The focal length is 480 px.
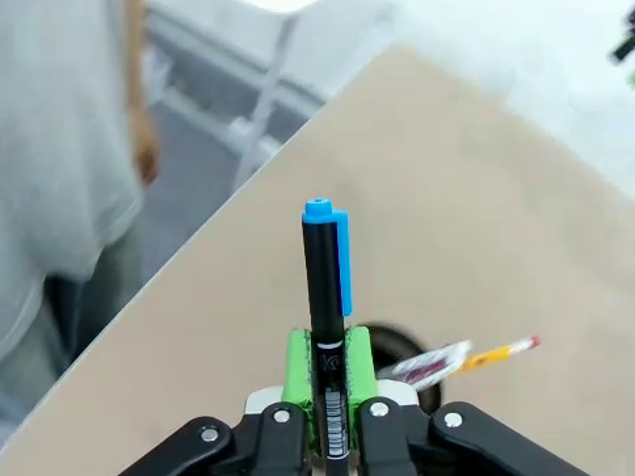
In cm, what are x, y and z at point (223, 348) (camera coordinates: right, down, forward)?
(-7.4, 8.7, 36.4)

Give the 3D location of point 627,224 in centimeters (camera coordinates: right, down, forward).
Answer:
(51.0, -2.0, 66.7)

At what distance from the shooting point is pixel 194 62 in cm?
204.5

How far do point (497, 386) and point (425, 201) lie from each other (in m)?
0.225

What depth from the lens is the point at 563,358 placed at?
46.0 centimetres

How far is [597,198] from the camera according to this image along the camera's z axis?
0.680 meters

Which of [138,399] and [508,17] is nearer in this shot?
[138,399]

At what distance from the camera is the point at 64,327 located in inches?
23.47

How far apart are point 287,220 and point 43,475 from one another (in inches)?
12.26

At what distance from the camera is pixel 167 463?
8.7cm

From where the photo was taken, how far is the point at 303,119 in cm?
201.5

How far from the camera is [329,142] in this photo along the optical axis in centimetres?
54.6

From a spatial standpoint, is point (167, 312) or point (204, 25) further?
point (204, 25)

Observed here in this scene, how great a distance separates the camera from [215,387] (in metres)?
0.342

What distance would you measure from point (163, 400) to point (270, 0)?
648 mm

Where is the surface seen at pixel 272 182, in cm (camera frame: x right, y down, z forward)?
(-4.6, -5.6, 48.2)

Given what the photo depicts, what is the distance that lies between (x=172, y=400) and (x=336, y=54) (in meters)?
1.771

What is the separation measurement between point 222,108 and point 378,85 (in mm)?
1378

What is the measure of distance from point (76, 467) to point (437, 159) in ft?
1.706

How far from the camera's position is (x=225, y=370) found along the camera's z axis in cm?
35.3

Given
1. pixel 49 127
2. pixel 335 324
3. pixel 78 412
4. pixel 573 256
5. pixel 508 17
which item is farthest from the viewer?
pixel 508 17

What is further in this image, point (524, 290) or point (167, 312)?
point (524, 290)

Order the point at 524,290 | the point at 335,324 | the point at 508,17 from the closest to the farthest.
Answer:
the point at 335,324
the point at 524,290
the point at 508,17
